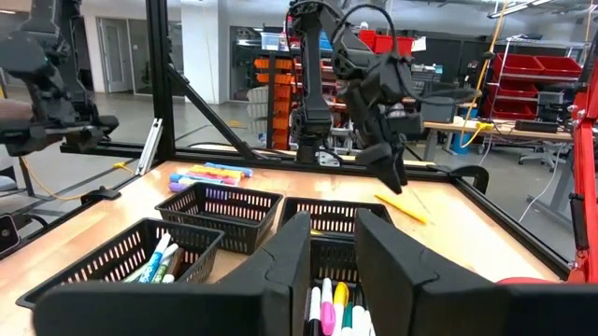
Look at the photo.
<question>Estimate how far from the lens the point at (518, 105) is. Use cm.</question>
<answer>approximately 291.2 centimetres</answer>
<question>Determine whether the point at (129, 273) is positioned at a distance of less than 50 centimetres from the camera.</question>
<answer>yes</answer>
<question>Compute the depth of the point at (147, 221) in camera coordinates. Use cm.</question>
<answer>approximately 37.6 centimetres</answer>
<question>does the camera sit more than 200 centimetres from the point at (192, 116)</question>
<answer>yes</answer>
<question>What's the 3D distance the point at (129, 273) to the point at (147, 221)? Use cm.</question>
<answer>approximately 6.3 centimetres</answer>
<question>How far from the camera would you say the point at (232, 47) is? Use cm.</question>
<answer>approximately 427.8 centimetres</answer>
